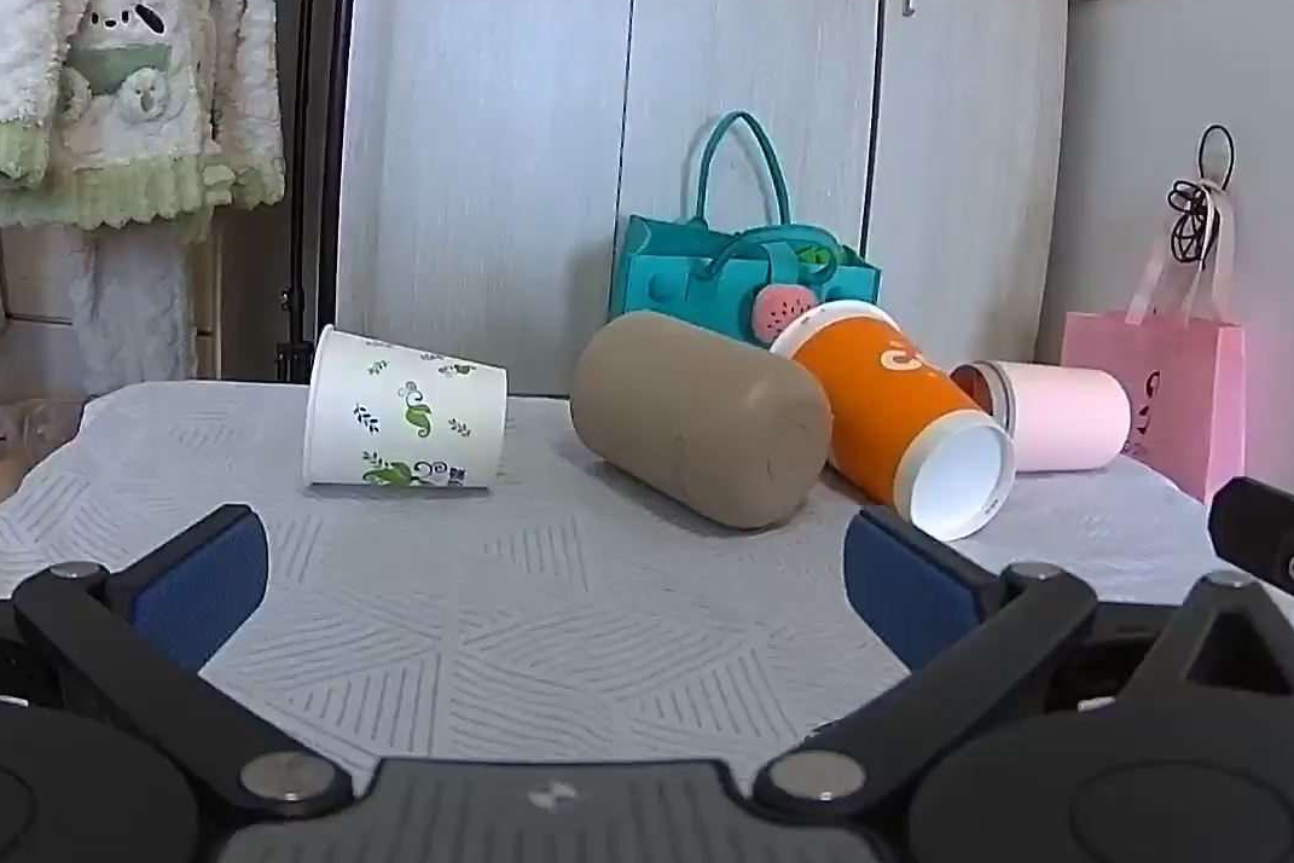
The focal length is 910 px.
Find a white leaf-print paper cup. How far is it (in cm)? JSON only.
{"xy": [398, 416], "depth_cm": 35.3}
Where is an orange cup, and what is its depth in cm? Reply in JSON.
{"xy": [914, 444], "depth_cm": 36.0}
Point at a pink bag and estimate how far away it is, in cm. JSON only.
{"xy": [1176, 362], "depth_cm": 86.5}
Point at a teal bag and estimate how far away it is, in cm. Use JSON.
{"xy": [692, 274], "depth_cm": 93.3}
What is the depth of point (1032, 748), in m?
0.057
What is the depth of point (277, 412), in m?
0.448
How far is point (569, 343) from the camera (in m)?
1.133
